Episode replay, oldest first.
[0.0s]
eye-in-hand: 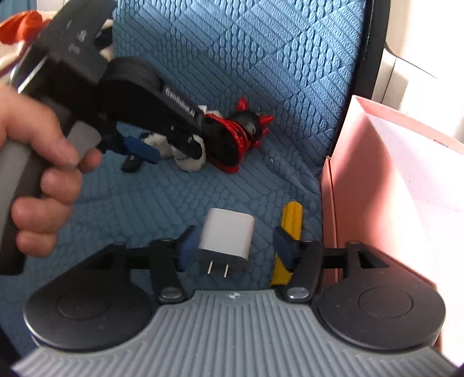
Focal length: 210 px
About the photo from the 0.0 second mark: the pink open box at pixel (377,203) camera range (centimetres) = 11.5
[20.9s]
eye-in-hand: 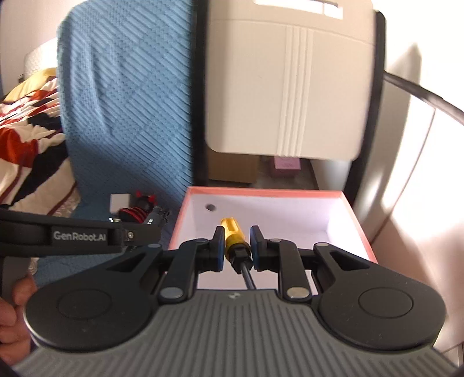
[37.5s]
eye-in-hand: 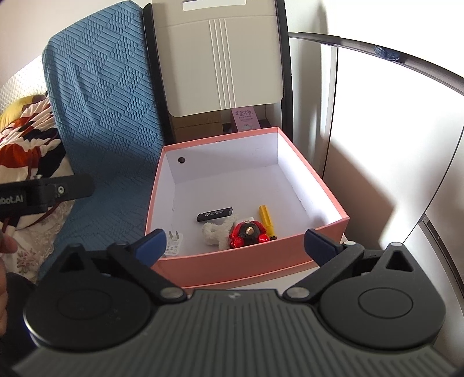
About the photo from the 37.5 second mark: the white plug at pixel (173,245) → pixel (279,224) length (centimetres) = 22.3
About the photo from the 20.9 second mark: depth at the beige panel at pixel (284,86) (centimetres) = 32.8
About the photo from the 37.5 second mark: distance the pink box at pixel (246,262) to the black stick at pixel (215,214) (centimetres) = 17.3
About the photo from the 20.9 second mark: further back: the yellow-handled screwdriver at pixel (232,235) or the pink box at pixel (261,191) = pink box
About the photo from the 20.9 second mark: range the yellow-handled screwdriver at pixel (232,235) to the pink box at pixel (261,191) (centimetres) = 28.4
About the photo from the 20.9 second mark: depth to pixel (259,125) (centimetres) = 36.4
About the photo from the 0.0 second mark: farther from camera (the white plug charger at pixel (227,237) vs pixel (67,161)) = white plug charger at pixel (227,237)
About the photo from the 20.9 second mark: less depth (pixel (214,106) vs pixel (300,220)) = pixel (214,106)
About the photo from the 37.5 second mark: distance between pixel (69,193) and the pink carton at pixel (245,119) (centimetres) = 137.5
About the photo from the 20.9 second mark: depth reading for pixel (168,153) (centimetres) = 40.2
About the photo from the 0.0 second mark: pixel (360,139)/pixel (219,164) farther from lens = pixel (219,164)
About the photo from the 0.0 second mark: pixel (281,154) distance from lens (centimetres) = 28.2
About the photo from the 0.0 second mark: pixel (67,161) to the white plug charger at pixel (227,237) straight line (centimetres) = 13.1
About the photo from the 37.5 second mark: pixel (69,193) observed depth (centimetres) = 13.4
